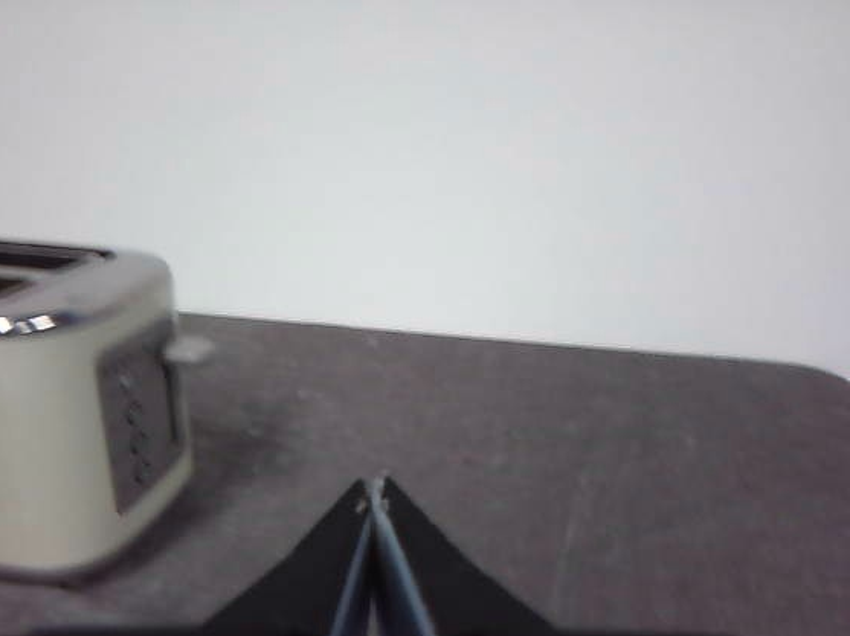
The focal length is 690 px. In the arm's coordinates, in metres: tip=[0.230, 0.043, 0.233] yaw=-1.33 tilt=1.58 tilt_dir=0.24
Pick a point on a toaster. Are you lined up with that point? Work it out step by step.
Toaster: pixel (34, 426)
Spot straight below the gripper: below the image
Gap right in the image ≈ -0.175 m
Gap up in the image ≈ 0.230 m
Image right, in the arm's axes = (cos(yaw), sin(yaw)) = (cos(-1.33), sin(-1.33)) = (0.238, -0.971)
Image up, in the arm's axes = (-sin(yaw), cos(yaw)) = (0.971, 0.238)
Move = gap right × image right + gap up × image up = -0.175 × (0.238, -0.971) + 0.230 × (0.971, 0.238) = (0.182, 0.225) m
Target = tip + move = (0.230, 0.043) + (0.182, 0.225) = (0.412, 0.268) m
Length of the move = √(0.182² + 0.225²) = 0.289 m
Lined up (within 0.02 m)? 0.289 ≥ 0.02, so no
